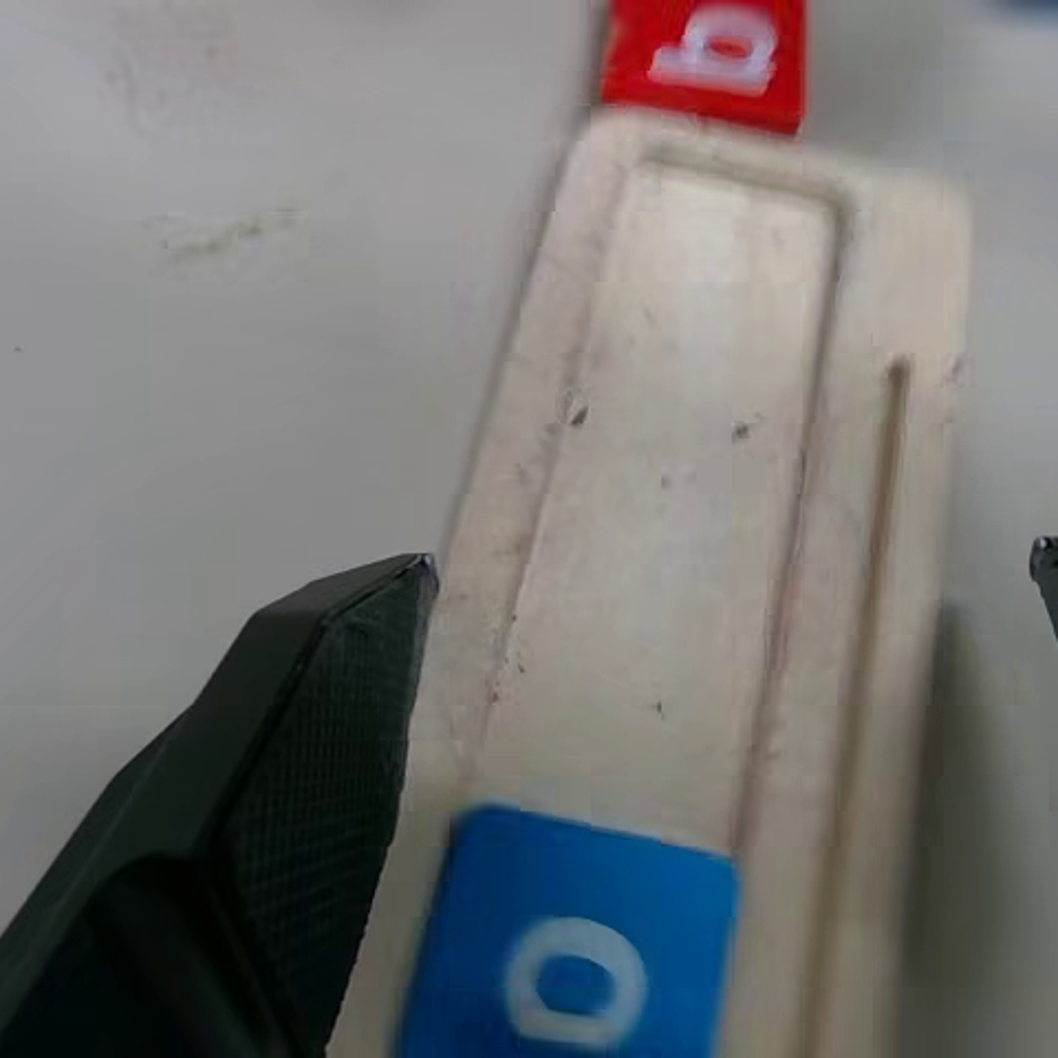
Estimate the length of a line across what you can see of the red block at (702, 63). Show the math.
Actual size ≈ 3.1 cm
Endpoints: (605, 61), (803, 67)
Size in pixels = sqrt((803 - 605)^2 + (67 - 61)^2) = 198 px
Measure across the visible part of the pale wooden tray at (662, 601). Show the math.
Actual size ≈ 6.3 cm
Endpoints: (445, 581), (932, 626)
Size in pixels = sqrt((932 - 445)^2 + (626 - 581)^2) = 489 px
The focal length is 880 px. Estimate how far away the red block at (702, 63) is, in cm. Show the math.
Distance = focal length * actual size / size in pixels = 880 * 3.1 / 198 = 13.8 cm
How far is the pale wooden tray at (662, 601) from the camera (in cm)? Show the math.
Distance = focal length * actual size / size in pixels = 880 * 6.3 / 489 = 11.3 cm
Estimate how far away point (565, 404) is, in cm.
11.9
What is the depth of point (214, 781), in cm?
6.0
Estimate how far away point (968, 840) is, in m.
0.106
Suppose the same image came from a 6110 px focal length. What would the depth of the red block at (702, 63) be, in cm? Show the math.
Distance = focal length * actual size / size in pixels = 6110 * 3.1 / 198 = 95.7 cm
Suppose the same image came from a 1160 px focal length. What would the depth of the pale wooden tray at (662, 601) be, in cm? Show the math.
Distance = focal length * actual size / size in pixels = 1160 * 6.3 / 489 = 14.9 cm
